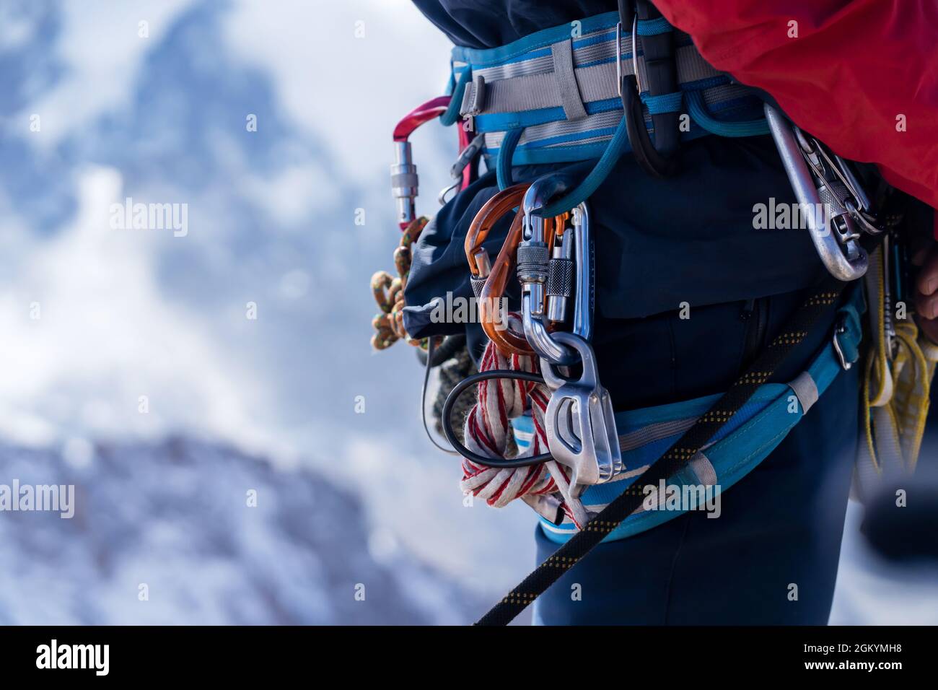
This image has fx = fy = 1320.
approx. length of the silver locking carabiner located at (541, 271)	10 cm
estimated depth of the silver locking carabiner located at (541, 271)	71 cm
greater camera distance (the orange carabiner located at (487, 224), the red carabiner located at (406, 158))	The red carabiner
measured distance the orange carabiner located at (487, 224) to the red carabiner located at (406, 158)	21 cm
